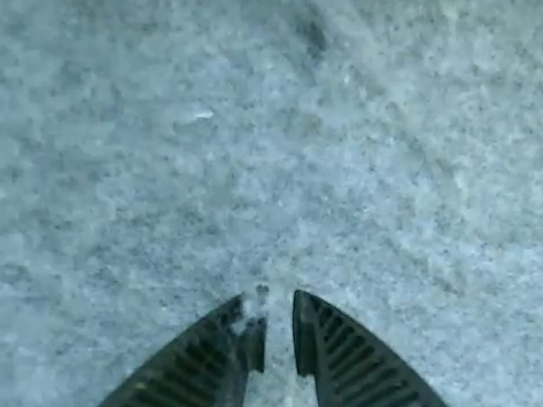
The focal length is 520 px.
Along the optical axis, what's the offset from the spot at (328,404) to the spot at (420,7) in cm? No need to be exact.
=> 5
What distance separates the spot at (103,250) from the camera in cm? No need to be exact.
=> 13
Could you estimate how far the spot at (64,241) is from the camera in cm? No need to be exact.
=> 13
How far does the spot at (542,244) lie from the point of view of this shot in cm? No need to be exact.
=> 13
